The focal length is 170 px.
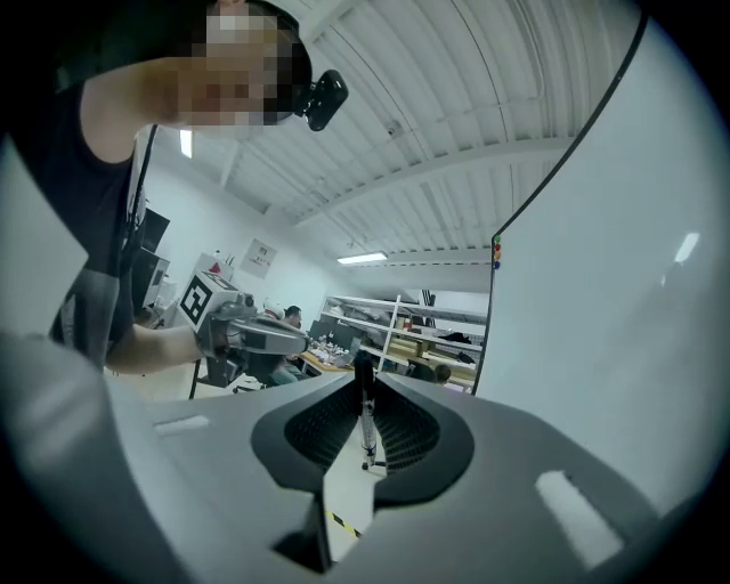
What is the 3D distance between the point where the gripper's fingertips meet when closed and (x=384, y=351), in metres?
2.444

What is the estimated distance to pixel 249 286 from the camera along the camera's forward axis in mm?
2420

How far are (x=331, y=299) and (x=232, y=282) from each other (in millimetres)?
1956

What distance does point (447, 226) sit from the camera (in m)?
2.046

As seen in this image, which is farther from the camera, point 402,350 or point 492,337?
point 402,350

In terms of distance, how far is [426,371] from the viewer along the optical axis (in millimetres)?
1135

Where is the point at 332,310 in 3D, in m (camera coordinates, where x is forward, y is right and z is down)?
(3.549, -0.736, 0.464)

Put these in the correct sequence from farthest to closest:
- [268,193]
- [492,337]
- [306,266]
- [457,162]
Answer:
[306,266], [268,193], [457,162], [492,337]

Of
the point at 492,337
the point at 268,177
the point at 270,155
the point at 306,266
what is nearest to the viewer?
the point at 492,337

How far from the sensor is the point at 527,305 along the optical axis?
1.041 feet

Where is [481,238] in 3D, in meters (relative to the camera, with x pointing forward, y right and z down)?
(2.005, 1.516, -0.661)

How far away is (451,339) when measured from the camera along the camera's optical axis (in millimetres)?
1948

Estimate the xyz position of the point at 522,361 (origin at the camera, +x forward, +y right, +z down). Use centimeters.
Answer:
(28.4, 33.8, 15.8)

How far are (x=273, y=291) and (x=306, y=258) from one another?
89.8 centimetres

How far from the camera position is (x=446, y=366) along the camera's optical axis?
4.670ft

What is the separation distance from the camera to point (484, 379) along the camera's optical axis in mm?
398

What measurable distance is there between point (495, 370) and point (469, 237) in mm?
2198

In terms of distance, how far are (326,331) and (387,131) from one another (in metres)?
2.778

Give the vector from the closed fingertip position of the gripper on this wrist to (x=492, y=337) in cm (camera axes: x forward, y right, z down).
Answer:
(32.1, 36.7, 8.7)

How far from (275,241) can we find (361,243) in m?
1.550

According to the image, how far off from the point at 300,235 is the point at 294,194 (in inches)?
35.08

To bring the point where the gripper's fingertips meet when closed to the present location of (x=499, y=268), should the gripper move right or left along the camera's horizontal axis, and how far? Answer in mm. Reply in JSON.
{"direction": "right", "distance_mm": 428}

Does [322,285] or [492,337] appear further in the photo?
[322,285]

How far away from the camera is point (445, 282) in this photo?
9.447 ft

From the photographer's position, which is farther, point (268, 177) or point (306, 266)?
point (306, 266)

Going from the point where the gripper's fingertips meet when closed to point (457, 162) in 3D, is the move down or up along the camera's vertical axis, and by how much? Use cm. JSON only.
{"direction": "up", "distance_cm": 104.6}

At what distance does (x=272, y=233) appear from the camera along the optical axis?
267.6 cm
